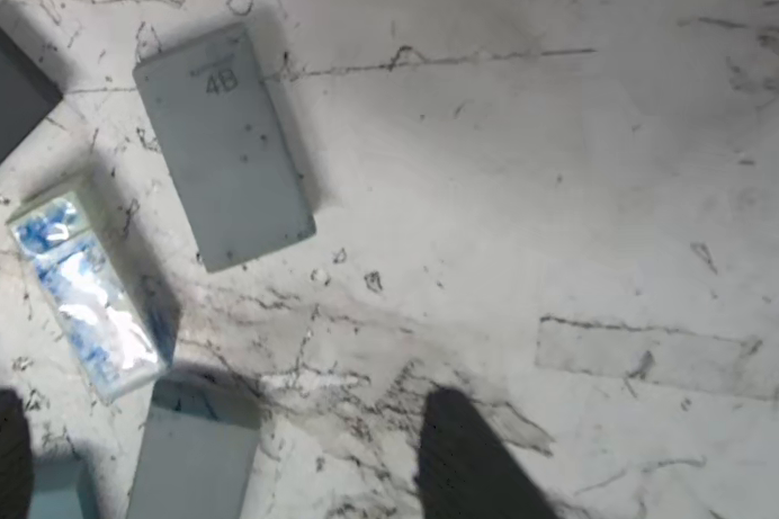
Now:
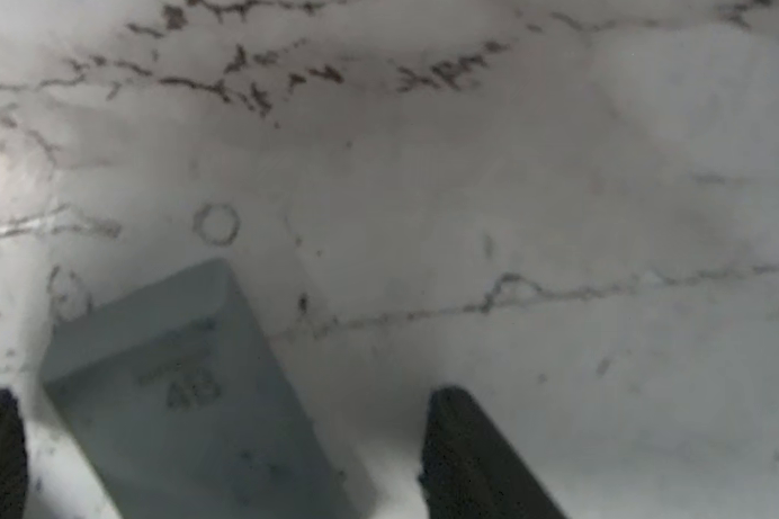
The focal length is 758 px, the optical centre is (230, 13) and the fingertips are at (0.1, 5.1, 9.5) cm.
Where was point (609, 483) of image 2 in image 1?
[462, 192]
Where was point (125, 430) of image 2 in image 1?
[180, 105]
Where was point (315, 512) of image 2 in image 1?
[286, 166]
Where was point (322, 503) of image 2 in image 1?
[289, 169]
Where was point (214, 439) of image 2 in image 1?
[231, 115]
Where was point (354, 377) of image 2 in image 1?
[313, 109]
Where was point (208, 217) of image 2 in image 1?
out of view
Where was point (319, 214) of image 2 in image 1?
[299, 0]
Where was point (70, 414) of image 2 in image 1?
[148, 96]
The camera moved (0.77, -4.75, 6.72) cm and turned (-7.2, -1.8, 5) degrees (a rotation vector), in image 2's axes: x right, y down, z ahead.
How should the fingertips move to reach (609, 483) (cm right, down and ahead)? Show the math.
In image 1: (462, 192)
Lens distortion: small
With the camera's turn undone = (462, 192) rotated by (7.2, 1.8, -5) degrees = (494, 74)
Shift in y = 74 - 483 = -409 px
Pixels from centre = 74 - 13 = 61 px
Depth = (focal length * move down - pixels from centre * move ahead) / shift = (758 * (-4.75) - 61 * 6.72) / (-409) = (-3600.5 - 409.92) / (-409) = -4010.42 / (-409) = 9.8 cm
Right of the camera ≈ 4.9 cm
Down from the camera ≈ 5.7 cm
Offset = (right, down, depth) - fingertips = (4.9, 5.7, 9.8) - (0.1, 5.1, 9.5) = (4.8, 0.6, 0.3) cm
Would the fingertips close on that exact spot? maybe
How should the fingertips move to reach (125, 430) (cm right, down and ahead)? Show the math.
In image 1: (180, 105)
Lens distortion: small
With the camera's turn undone = (180, 105) rotated by (7.2, 1.8, -5) degrees = (208, 12)
Shift in y = 12 - 430 = -418 px
Pixels from centre = 12 - 13 = -1 px
Depth = (focal length * move down - pixels from centre * move ahead) / shift = (758 * (-4.75) - (-1) * 6.72) / (-418) = (-3600.5 - (-6.72)) / (-418) = -3593.78 / (-418) = 8.6 cm
Right of the camera ≈ -1.2 cm
Down from the camera ≈ 4.4 cm
Offset = (right, down, depth) - fingertips = (-1.2, 4.4, 8.6) - (0.1, 5.1, 9.5) = (-1.3, -0.7, -0.9) cm
Would the fingertips close on that exact spot? yes
